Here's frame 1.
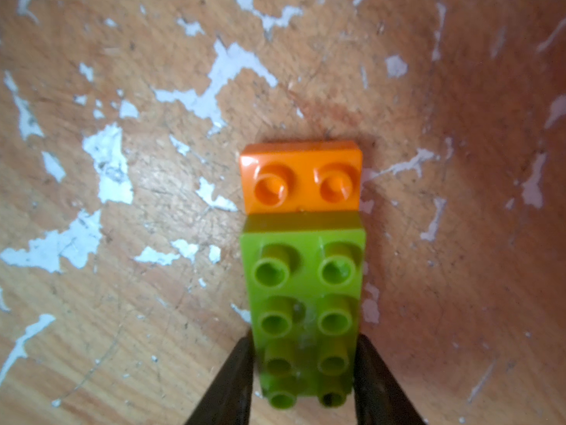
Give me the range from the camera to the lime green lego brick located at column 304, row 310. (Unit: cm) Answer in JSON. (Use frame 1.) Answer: {"result_cm": 7.9}
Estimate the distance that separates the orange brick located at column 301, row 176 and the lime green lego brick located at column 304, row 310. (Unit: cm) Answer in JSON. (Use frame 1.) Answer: {"result_cm": 3.8}
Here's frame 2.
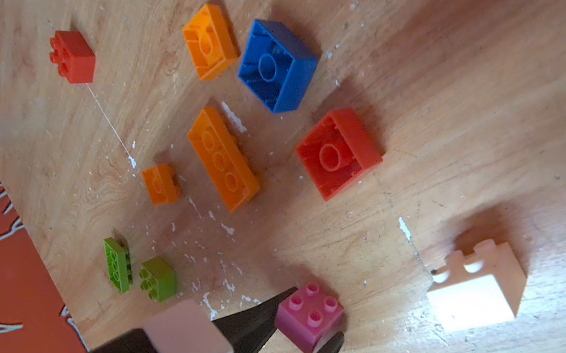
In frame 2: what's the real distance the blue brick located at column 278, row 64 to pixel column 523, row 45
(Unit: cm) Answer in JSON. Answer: {"result_cm": 11.3}
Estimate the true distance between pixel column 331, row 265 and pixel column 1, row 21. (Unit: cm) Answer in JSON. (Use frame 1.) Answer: {"result_cm": 11.2}
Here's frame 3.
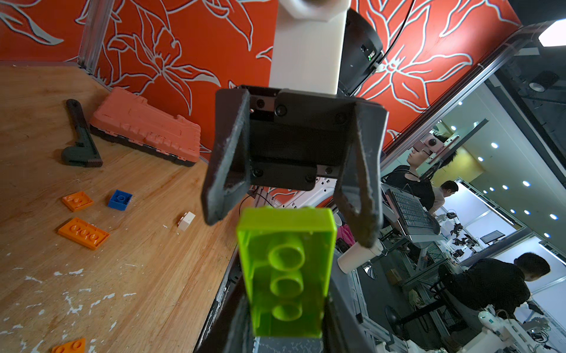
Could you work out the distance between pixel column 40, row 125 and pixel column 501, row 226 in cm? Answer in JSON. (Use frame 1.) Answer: {"result_cm": 15.1}
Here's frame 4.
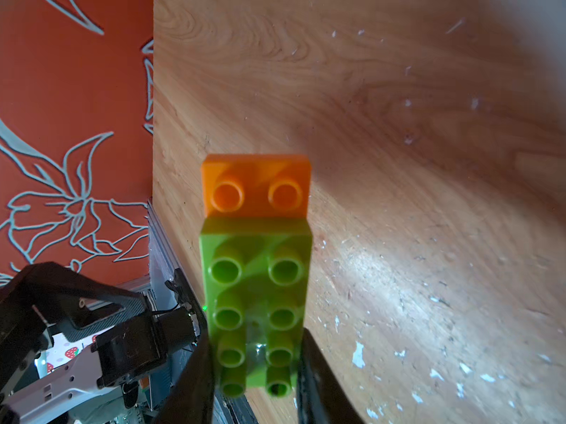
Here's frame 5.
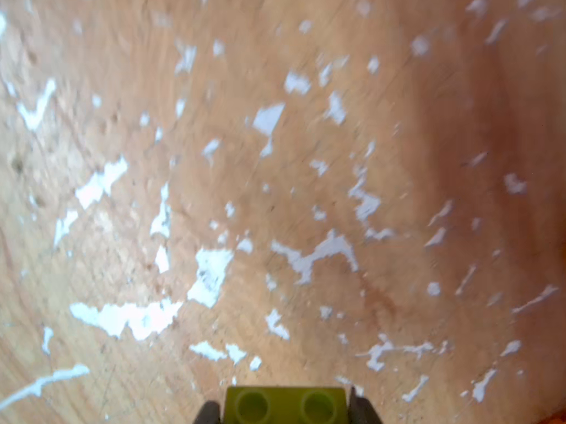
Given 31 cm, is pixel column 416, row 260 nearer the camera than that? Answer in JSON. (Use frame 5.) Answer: {"result": true}
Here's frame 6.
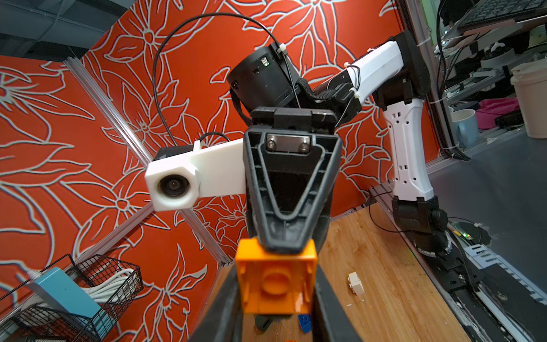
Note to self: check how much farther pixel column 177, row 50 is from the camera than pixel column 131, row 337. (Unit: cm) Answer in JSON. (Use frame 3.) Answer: {"result_cm": 36.2}
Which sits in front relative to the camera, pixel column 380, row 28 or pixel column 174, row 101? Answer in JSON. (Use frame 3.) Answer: {"result": "pixel column 380, row 28"}
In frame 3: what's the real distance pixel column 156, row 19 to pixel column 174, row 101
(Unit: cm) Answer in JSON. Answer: {"result_cm": 24.2}
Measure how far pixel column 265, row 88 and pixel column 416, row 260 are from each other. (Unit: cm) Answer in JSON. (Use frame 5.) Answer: {"result_cm": 8.6}
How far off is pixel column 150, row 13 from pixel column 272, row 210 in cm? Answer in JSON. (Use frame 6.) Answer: {"result_cm": 80.9}
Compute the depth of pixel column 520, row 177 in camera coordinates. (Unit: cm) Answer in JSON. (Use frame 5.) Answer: {"result_cm": 14.5}
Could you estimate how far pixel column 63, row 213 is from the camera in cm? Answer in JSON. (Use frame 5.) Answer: {"result_cm": 12.7}
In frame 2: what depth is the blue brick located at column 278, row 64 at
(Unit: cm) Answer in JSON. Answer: {"result_cm": 18.2}
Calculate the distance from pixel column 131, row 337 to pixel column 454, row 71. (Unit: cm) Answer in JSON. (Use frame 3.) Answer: {"result_cm": 102.5}
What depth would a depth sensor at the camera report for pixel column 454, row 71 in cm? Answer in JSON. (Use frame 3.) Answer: {"result_cm": 64.0}
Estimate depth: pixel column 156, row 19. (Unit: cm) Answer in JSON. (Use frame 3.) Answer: {"result_cm": 65.4}
